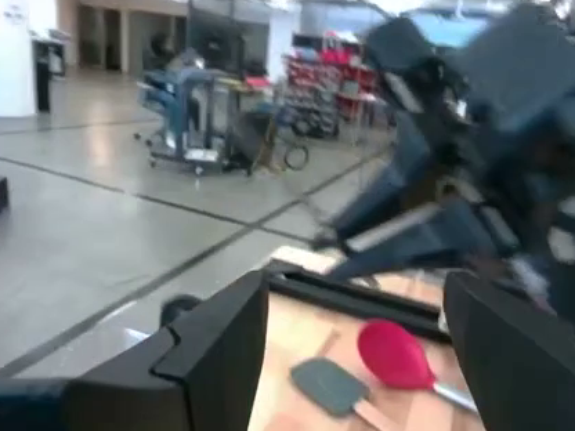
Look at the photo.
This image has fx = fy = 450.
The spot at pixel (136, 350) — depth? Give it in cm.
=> ~6.9cm
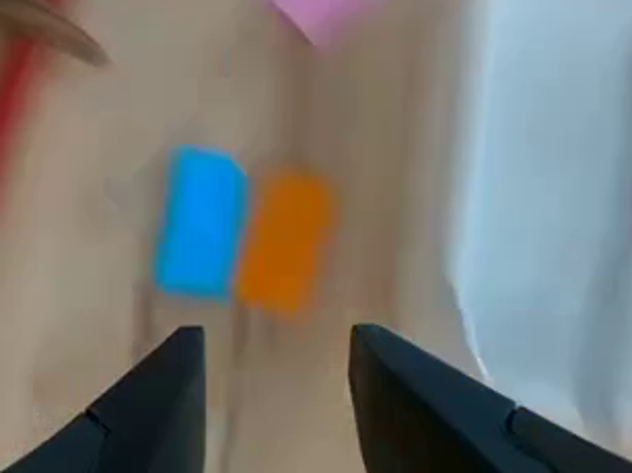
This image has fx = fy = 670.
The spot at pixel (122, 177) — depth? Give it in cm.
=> ~27.6cm
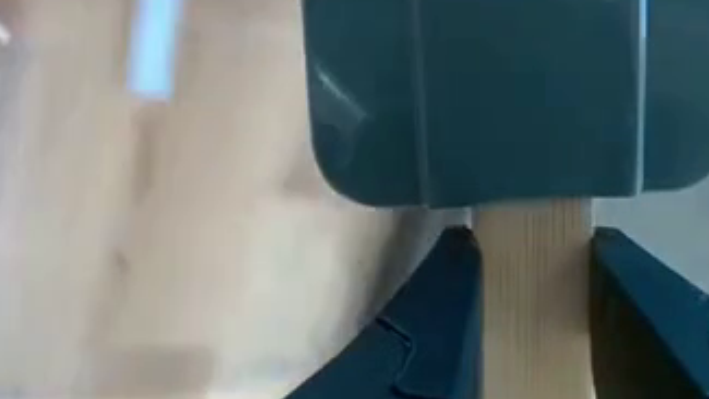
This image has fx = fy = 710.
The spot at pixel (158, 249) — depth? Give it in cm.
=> ~22.7cm
